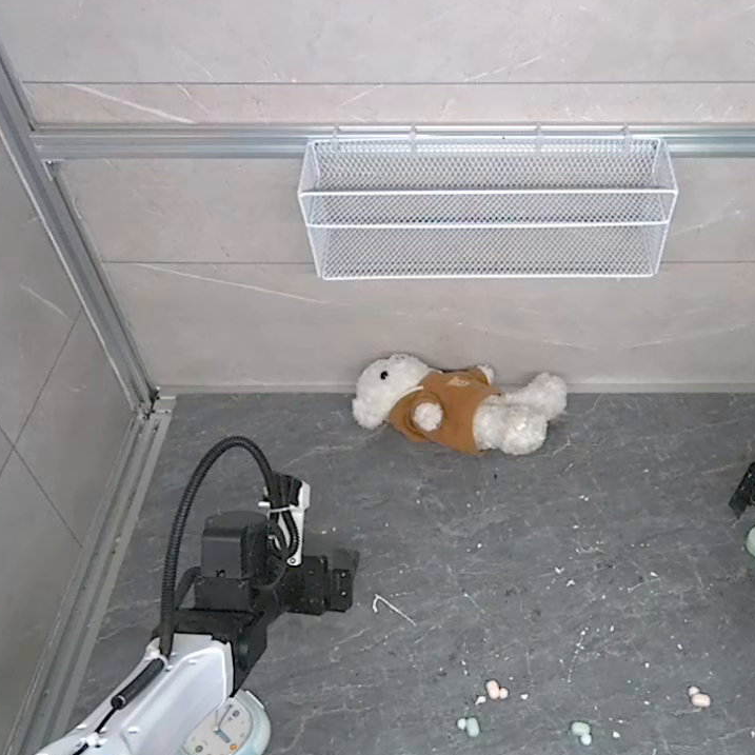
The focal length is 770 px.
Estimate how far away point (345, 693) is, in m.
0.92
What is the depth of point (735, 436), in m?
1.18
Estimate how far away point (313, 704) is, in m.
0.91
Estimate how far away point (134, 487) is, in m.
1.15
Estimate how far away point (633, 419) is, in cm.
120.2
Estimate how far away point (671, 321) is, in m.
1.17
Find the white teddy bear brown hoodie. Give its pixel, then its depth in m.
(462, 405), 1.092 m
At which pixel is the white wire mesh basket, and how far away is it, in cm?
(406, 218), 95.8 cm
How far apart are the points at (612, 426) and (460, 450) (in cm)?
24.5
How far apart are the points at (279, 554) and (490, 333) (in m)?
0.53
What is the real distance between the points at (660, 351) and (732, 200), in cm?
26.5
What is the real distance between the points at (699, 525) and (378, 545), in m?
0.45
